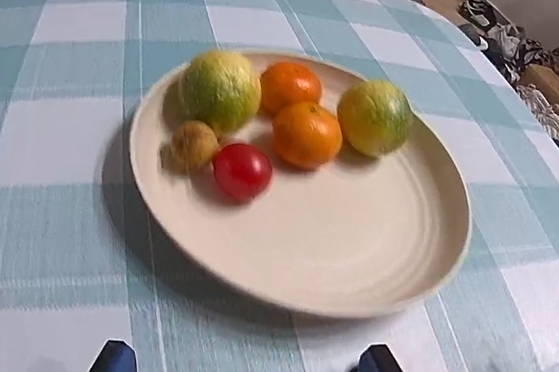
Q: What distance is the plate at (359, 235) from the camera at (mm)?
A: 264
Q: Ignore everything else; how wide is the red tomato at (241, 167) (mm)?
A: 33
